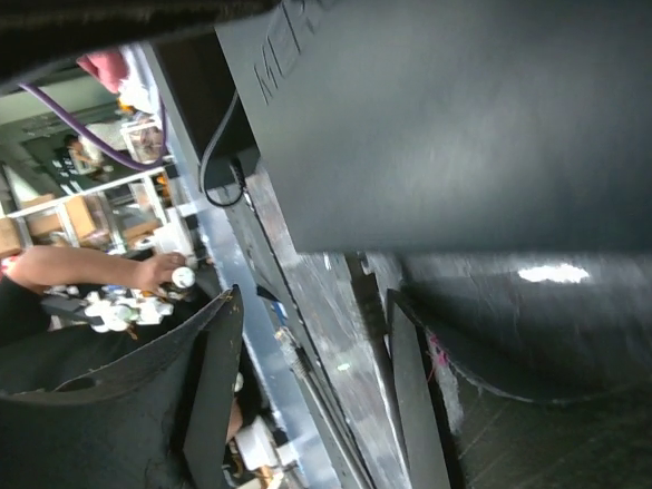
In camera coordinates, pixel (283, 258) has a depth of 12 inches.
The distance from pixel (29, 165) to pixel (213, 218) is 198 inches.
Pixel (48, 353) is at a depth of 34 inches.
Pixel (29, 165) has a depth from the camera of 179 inches.
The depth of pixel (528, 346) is 4 inches.
